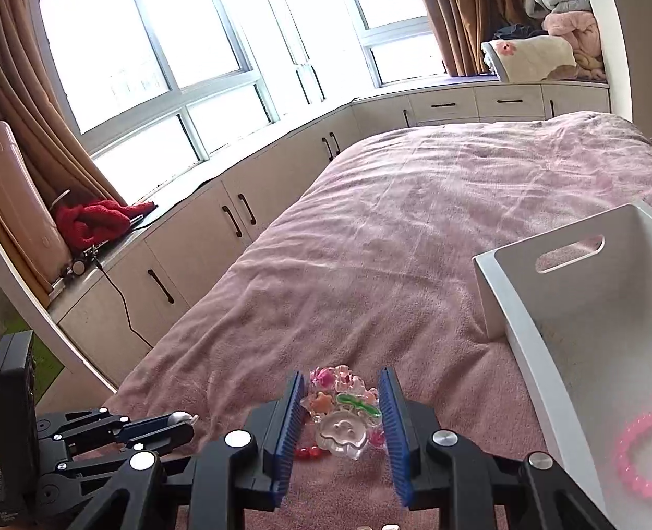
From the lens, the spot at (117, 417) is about 0.199 meters away.
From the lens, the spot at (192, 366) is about 0.378 meters away.
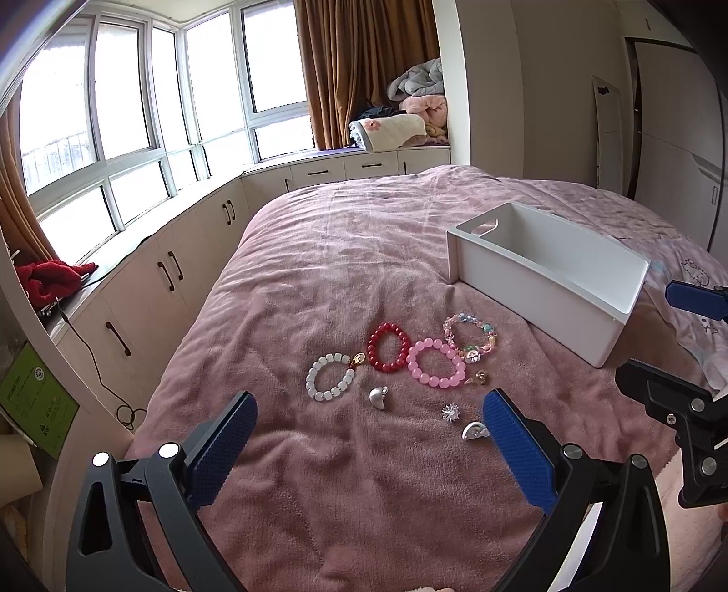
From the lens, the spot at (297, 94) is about 1.767 meters away.
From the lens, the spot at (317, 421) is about 0.286 meters away.
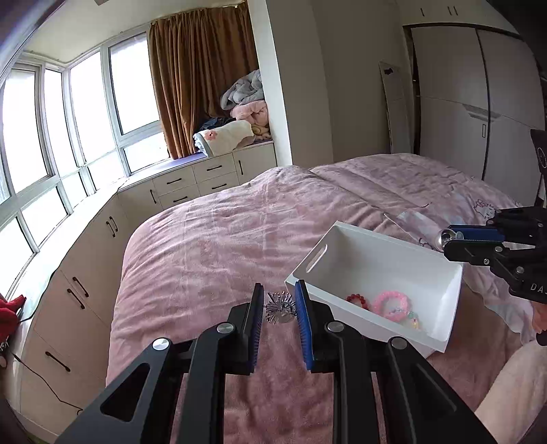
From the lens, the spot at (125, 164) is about 1.771 meters away.
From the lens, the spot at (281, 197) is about 0.742 meters away.
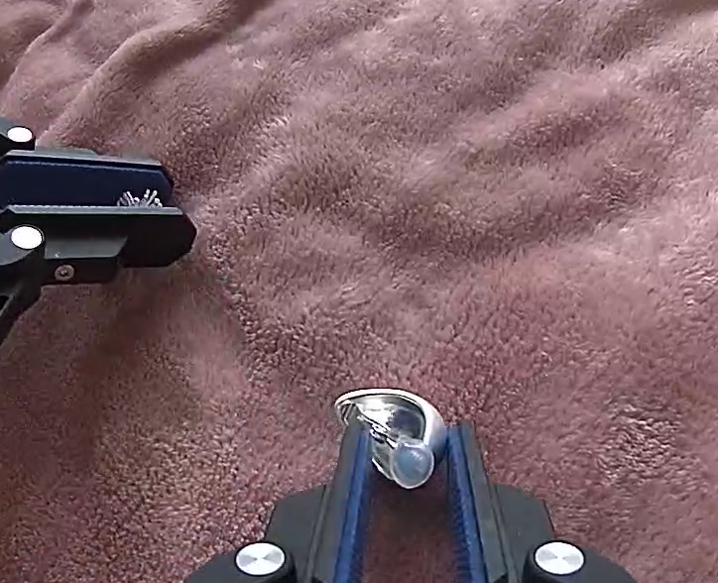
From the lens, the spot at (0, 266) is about 0.116 meters away.
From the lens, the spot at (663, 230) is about 0.144 meters away.
